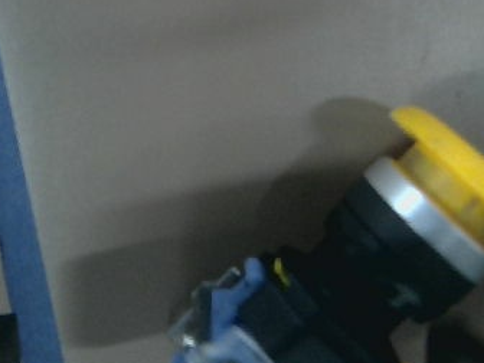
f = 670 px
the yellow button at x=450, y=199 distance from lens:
5 inches
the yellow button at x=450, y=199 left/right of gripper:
right
